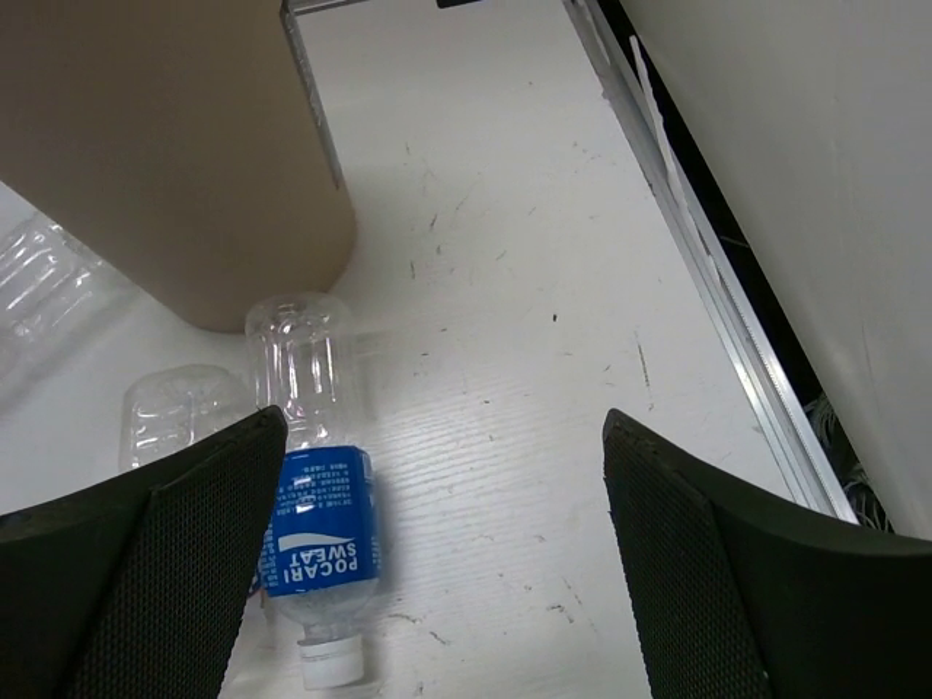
**Scanning the photo bottom row first and moving up, which gets encountered later, the blue-label bottle at x=322, y=510 or the metal rail at x=728, y=335?**
the metal rail

**Suppose the photo is turned upside down. Does the blue-label bottle at x=322, y=510 end up nearer the bottom than the metal rail at x=728, y=335?**
no

**Which side of the frame should the arm head for if it wants to touch the metal rail at x=728, y=335: right or left?**
right

**From the camera's view, does putting your hand on the right side of the blue-label bottle at x=322, y=510 and pushing move the blue-label bottle at x=322, y=510 toward the metal rail at x=728, y=335?**
no

